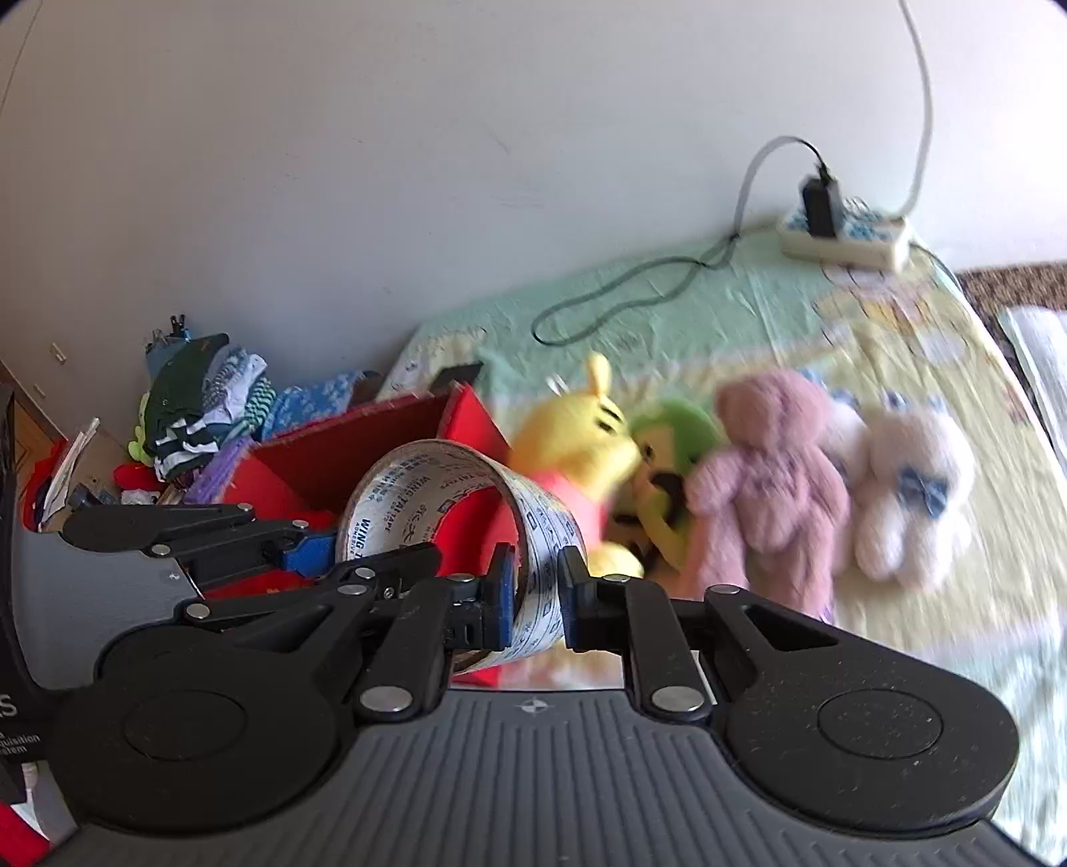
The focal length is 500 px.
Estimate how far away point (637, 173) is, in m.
0.587
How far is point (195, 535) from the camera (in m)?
0.149
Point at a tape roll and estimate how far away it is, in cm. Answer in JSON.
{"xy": [401, 501], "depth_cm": 17.6}
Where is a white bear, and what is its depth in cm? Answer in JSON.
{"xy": [913, 525], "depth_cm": 23.8}
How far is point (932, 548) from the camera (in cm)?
22.7
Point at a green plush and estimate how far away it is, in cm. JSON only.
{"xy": [675, 431], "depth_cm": 33.2}
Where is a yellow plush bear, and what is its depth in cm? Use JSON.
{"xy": [575, 447], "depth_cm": 31.9}
